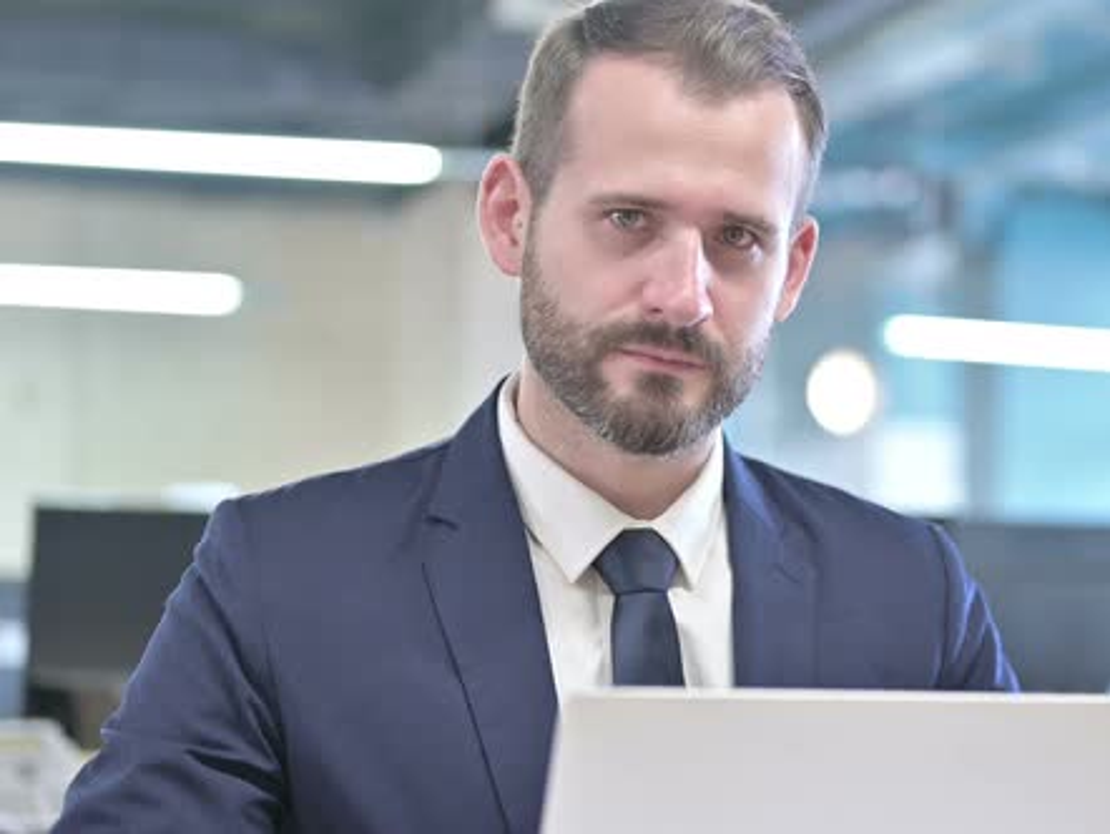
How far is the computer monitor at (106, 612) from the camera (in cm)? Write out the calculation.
Edge pixels: (90, 505), (90, 748)
True size ≈ 36.8 cm
Apparent size = 748 - 505 = 243 px
Focal length ≈ 2210 px
Distance from the camera = focal length · true size / apparent size = 2210 · 36.8 / 243 = 334.7 cm
